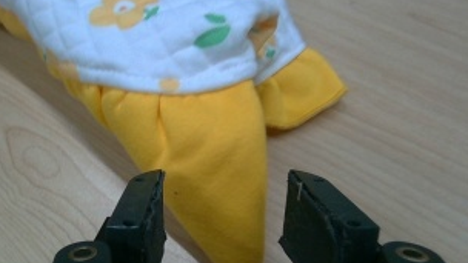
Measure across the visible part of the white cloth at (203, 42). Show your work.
Actual size ≈ 13.2 cm
Edge pixels: (36, 42), (304, 42)
Size in pixels = 304 - 36 = 268 px
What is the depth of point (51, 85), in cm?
19.4
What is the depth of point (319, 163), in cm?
15.6
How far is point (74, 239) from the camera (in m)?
0.141
